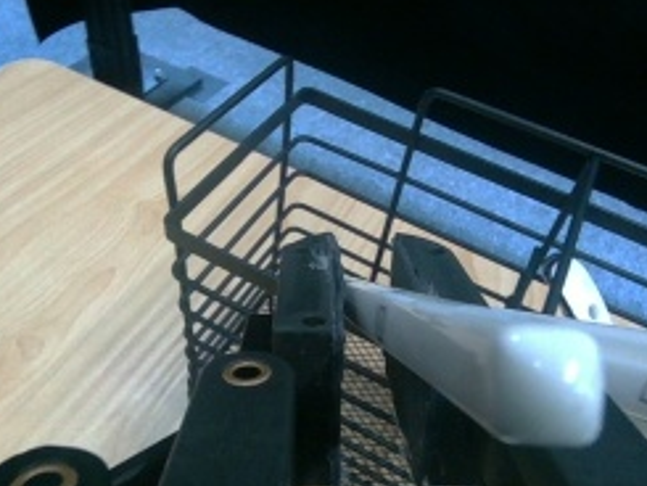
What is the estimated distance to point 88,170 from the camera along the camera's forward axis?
35.1cm

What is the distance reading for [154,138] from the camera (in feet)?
1.243

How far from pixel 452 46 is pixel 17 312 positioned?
39.04 inches

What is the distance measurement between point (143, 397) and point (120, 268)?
79 mm

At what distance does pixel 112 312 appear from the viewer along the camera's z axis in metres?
0.285

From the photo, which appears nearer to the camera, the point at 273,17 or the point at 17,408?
the point at 17,408

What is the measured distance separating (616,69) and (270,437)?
1.087 m

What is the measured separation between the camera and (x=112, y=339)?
0.275m

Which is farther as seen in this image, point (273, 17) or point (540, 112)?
point (273, 17)

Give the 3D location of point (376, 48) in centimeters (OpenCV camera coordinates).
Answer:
(10.5, -39.2, 117.6)

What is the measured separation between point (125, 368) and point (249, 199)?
0.433 feet

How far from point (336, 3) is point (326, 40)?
3.28 inches

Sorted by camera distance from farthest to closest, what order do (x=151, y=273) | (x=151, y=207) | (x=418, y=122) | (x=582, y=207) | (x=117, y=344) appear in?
(x=151, y=207) > (x=151, y=273) > (x=117, y=344) > (x=418, y=122) > (x=582, y=207)

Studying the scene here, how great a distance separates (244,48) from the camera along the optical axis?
1620 mm

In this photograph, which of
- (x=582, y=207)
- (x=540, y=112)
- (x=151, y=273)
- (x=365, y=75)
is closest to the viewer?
(x=582, y=207)

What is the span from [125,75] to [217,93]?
0.227m

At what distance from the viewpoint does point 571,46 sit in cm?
99.3

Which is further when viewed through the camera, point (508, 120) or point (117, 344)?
point (117, 344)

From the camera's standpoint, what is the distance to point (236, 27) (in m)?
1.329

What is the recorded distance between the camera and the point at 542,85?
3.464 ft

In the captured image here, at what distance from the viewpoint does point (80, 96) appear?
39.9cm

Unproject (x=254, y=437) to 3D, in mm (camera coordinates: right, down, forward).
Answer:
(-8, 21, 62)

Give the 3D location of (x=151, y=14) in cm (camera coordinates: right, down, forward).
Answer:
(-50.3, -66.7, 168.0)
